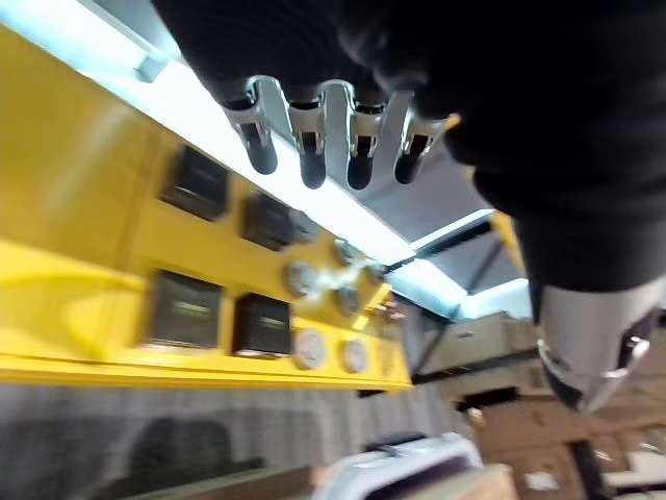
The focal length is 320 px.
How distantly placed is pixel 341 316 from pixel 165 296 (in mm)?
440

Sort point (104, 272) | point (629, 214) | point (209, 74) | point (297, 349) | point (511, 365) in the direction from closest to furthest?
point (209, 74)
point (629, 214)
point (104, 272)
point (297, 349)
point (511, 365)

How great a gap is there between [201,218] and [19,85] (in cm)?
28.3

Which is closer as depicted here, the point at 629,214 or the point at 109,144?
the point at 629,214

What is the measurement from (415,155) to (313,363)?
1.846ft

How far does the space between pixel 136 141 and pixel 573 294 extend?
64.0 cm

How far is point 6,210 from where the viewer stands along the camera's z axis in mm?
364

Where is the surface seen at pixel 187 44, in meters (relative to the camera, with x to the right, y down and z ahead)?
(-0.030, -0.044, 0.064)

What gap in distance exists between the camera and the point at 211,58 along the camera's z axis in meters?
0.07

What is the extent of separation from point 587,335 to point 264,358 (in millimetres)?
480

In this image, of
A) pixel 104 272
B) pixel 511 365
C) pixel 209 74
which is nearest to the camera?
pixel 209 74

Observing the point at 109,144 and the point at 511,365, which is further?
the point at 511,365

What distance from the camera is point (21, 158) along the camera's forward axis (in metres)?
0.39

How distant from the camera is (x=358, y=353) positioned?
0.79 meters

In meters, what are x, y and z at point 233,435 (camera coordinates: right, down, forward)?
(-0.238, 0.367, 0.720)

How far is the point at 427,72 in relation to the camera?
0.07m

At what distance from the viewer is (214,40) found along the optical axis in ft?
0.21

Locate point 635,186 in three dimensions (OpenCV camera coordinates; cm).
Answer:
(8.0, -2.3, 9.0)

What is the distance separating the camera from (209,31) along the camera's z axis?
6.1 centimetres

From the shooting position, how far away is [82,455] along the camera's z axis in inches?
19.55

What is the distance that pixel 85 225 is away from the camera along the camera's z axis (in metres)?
0.43

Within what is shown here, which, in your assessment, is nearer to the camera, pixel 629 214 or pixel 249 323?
pixel 629 214

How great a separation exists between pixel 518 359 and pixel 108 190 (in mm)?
991
